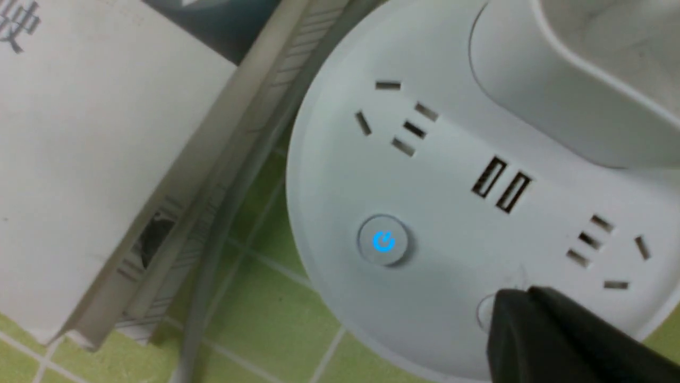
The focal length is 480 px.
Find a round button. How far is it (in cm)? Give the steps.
Position in the image: (383, 237)
Endpoints: (383, 215), (383, 265)
Span in the image = 265 − 215 = 50 px
Physical span ≈ 1.5 cm
Depth = focal length × physical span ÷ span in the image = 480 × 1.5 ÷ 50 = 14.4 cm
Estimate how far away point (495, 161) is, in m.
0.145
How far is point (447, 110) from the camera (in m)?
0.145
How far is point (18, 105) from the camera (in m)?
0.142
